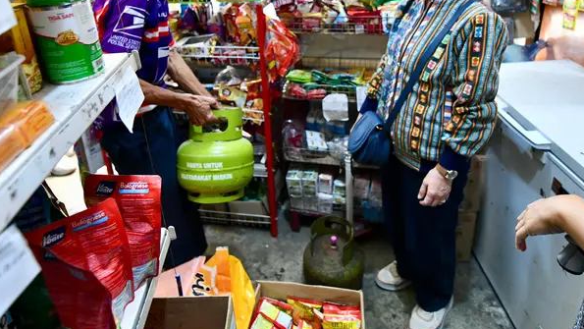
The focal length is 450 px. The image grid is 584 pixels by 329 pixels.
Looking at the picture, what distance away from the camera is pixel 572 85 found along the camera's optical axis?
1923 millimetres

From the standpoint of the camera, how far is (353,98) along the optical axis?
241 centimetres

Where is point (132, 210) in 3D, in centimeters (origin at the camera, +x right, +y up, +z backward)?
(-34, -10, -101)

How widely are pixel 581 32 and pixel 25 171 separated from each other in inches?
97.7

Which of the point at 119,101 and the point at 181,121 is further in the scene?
the point at 181,121

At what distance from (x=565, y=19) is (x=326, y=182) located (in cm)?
149

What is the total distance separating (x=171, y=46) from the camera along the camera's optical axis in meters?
2.02

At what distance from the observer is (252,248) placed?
2.74 metres

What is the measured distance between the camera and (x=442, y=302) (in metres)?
2.10

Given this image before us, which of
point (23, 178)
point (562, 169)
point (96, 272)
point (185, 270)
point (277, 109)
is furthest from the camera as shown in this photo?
point (277, 109)

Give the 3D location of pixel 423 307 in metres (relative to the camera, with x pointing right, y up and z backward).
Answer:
(0.63, -0.68, -2.12)

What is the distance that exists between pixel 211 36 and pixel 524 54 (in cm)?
181

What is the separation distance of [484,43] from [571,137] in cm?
47

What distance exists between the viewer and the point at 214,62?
2565mm

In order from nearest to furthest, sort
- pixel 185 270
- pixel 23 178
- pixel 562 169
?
1. pixel 23 178
2. pixel 562 169
3. pixel 185 270

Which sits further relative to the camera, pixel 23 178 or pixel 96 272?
pixel 96 272

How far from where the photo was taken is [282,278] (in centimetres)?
251

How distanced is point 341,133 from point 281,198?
2.51 ft

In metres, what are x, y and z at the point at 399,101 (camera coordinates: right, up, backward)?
(0.41, 0.24, -1.67)

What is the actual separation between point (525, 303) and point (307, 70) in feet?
5.49

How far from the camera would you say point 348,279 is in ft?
7.26

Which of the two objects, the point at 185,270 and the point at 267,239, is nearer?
the point at 185,270

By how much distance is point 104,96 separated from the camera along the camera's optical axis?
2.82ft
